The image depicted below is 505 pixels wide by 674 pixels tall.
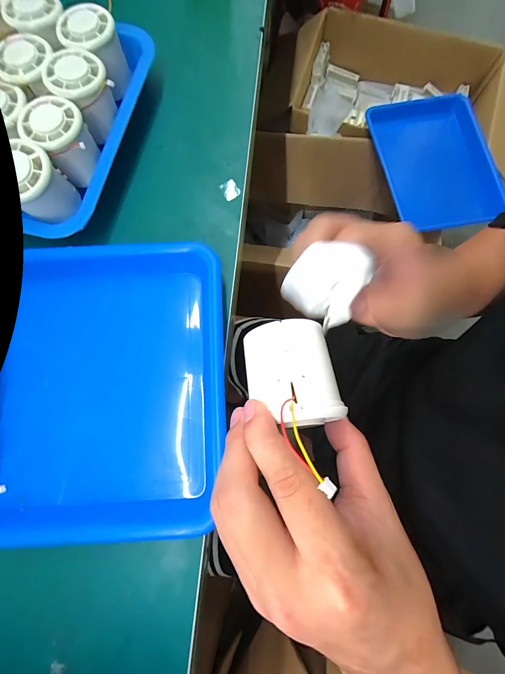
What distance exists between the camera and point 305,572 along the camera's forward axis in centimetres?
11.2

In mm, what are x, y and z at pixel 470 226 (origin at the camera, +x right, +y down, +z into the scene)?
(458, -231, 597)

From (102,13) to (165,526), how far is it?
47.9 centimetres

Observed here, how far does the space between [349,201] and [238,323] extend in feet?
1.820

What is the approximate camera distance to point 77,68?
26.8 cm

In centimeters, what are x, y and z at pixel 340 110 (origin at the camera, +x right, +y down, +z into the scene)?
(21.5, -55.3, 69.6)

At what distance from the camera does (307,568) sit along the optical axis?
11.2 centimetres

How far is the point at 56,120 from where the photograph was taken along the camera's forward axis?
25.9cm

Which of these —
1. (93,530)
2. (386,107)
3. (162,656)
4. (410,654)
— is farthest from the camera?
(386,107)

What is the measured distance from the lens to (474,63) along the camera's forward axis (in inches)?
33.05

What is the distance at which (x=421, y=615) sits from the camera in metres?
0.124

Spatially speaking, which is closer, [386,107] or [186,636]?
[186,636]

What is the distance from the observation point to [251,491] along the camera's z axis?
125mm

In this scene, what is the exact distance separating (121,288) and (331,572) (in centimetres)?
27.1

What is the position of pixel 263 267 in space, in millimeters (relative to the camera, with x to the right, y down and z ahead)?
(24, -155, 634)

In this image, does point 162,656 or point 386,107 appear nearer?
point 162,656

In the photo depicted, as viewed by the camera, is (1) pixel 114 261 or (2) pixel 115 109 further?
(2) pixel 115 109

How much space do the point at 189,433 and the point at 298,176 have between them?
28.66 inches

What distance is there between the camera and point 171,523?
8.97 inches

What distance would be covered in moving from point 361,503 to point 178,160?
39.3 cm

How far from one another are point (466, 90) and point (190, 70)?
959 millimetres

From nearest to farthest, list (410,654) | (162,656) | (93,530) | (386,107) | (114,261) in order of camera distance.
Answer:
(410,654), (93,530), (114,261), (162,656), (386,107)

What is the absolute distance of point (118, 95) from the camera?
320 mm
